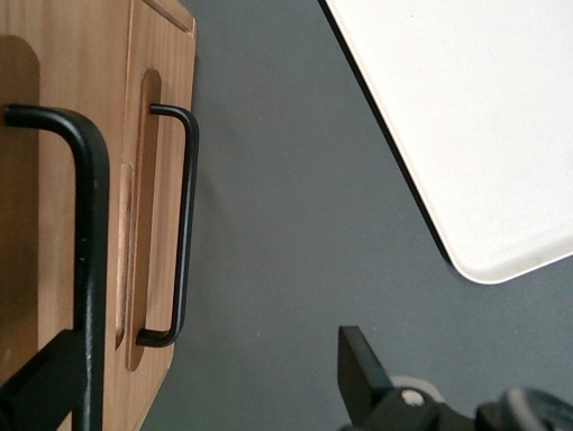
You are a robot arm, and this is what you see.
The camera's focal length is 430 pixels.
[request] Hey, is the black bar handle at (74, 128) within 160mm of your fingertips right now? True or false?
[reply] True.
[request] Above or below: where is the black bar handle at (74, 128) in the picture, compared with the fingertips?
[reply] Above.
